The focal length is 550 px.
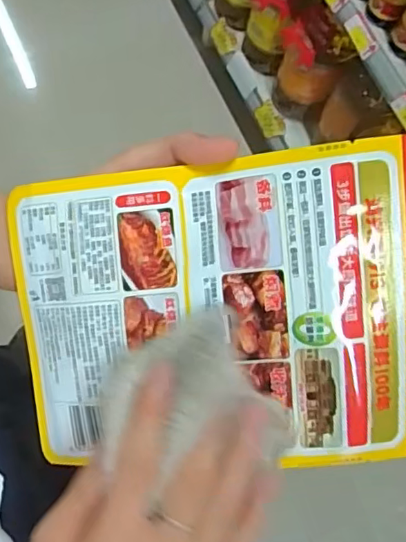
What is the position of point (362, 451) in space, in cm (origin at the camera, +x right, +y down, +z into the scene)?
(7.4, 8.5, 26.5)

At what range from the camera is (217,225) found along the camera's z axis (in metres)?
0.263

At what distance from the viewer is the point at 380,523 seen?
1844 millimetres

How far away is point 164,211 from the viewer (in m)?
0.265

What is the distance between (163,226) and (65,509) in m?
0.139

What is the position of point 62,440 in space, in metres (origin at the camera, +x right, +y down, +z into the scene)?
(-0.075, 0.090, 0.281)

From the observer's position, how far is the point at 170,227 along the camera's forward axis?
266 mm

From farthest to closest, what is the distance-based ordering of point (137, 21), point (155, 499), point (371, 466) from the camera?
1. point (137, 21)
2. point (371, 466)
3. point (155, 499)

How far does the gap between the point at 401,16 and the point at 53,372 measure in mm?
1080

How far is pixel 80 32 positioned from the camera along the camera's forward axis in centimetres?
254.6

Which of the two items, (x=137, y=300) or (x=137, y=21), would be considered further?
(x=137, y=21)

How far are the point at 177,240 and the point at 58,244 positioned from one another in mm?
59

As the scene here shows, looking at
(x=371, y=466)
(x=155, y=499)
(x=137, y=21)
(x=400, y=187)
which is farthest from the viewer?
(x=137, y=21)

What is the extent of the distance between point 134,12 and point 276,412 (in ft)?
8.024

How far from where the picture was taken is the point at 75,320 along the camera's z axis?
0.268 meters

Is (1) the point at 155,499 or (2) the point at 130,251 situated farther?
(2) the point at 130,251

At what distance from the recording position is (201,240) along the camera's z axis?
26.3 cm

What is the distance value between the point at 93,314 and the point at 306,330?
0.101 metres

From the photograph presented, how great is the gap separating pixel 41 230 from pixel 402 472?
6.322 feet

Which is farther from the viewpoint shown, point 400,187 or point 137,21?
point 137,21

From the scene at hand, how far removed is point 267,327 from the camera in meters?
0.257

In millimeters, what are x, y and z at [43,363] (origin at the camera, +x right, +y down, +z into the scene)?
(-84, 49, 280)

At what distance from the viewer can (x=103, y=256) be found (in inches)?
10.47
